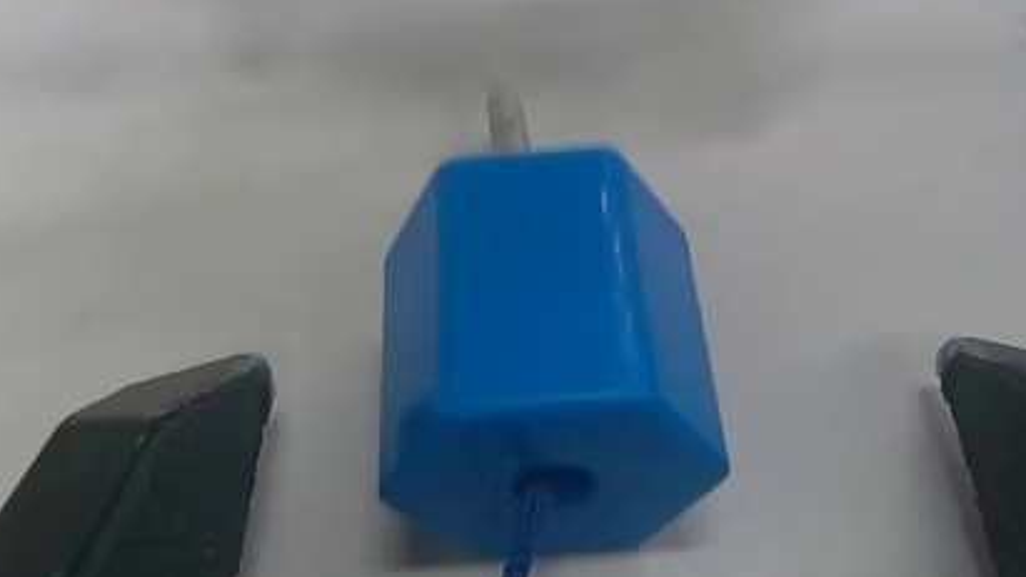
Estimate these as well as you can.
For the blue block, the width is 3.0cm.
